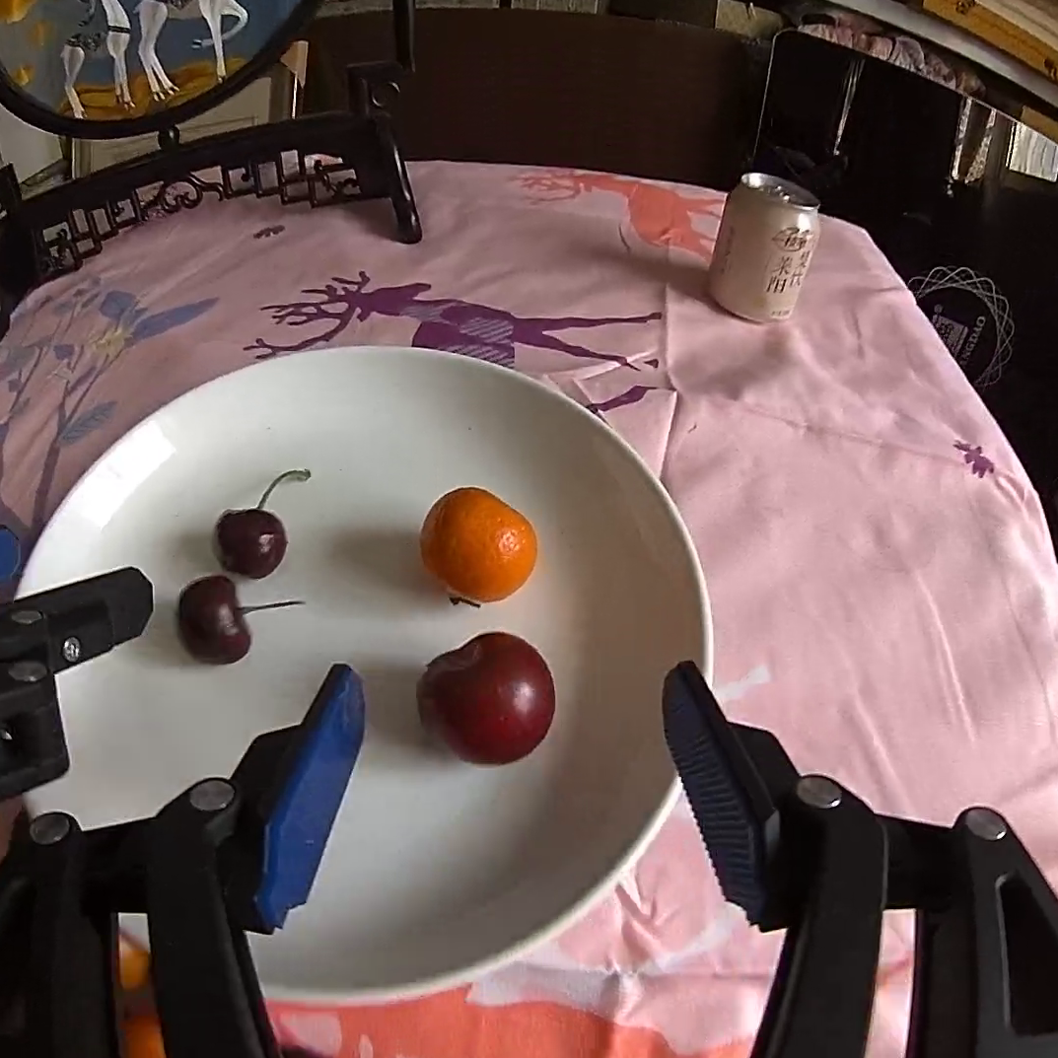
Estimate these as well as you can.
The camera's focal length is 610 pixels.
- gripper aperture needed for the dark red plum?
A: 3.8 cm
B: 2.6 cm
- A
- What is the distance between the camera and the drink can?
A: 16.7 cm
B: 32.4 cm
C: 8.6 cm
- B
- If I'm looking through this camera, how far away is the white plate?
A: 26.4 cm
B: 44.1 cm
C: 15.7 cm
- A
